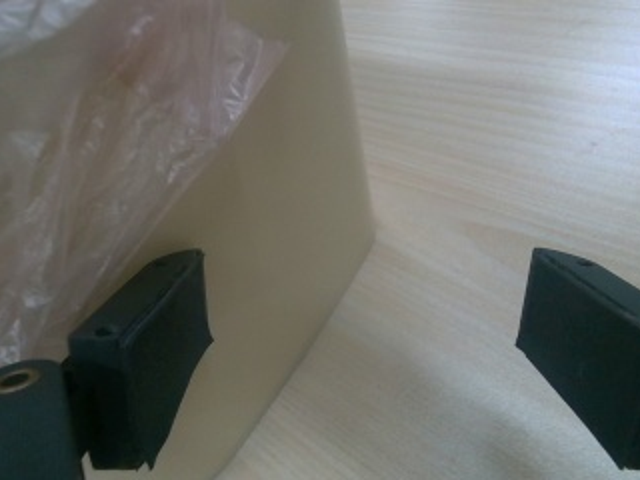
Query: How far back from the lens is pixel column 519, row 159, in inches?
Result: I'd estimate 8 inches.
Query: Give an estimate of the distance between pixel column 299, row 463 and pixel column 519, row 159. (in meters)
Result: approx 0.15 meters
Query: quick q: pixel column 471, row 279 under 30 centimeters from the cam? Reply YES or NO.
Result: YES.
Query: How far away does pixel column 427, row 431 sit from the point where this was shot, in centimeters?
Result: It's 14 centimeters away.
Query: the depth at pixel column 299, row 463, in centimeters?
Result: 14 centimeters, roughly.
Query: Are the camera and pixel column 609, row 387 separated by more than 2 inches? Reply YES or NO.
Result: YES.
